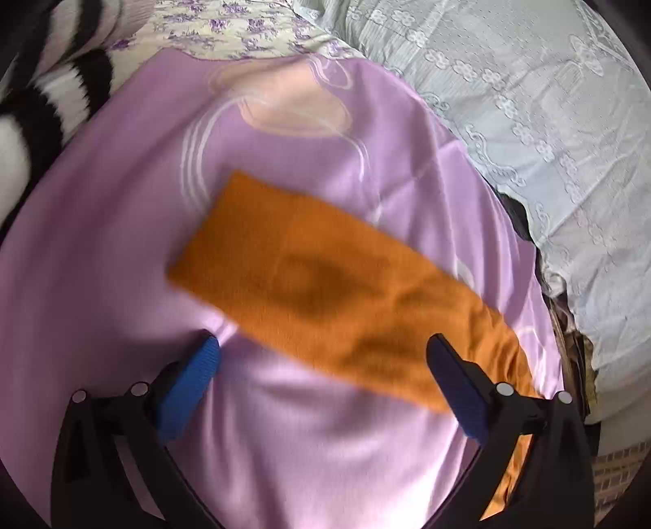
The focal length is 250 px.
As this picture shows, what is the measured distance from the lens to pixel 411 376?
0.132 metres

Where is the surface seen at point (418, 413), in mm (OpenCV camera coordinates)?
(58, 88, 125)

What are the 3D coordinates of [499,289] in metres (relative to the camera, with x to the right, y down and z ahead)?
(0.203, 0.026, 0.234)

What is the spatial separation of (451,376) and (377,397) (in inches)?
1.91

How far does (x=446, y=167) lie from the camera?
269 millimetres

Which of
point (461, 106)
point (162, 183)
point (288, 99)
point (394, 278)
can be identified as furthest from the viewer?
point (461, 106)

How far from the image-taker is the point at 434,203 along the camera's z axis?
0.724 ft

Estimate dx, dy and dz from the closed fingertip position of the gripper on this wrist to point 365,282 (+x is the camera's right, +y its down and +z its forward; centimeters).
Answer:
(2.5, -2.6, 0.9)

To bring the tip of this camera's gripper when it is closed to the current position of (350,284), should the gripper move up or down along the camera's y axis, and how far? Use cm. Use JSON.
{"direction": "up", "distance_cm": 2.5}

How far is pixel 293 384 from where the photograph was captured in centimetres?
10.0

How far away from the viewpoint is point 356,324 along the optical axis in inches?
5.04

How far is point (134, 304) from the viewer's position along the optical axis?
7.8 cm

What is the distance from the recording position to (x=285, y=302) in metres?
0.113

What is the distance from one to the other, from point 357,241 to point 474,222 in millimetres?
202

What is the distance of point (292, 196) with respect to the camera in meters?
0.135

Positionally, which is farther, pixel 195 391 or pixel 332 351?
pixel 332 351

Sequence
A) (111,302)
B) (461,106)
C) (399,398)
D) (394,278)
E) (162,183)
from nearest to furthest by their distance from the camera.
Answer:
(111,302) < (162,183) < (399,398) < (394,278) < (461,106)

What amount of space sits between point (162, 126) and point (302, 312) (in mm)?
131

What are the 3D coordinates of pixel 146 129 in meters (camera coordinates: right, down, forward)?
(-0.098, -0.077, 0.098)

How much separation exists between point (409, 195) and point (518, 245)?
1.012 ft

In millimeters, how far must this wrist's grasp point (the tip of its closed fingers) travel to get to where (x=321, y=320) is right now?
14

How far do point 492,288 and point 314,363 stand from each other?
0.749 ft

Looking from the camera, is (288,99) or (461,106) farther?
(461,106)

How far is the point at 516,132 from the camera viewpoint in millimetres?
327

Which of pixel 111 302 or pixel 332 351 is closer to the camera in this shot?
pixel 111 302

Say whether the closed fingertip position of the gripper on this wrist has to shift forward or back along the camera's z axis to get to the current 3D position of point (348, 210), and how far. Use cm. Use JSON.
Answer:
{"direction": "forward", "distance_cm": 3.1}

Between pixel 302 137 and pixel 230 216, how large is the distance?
0.315 feet
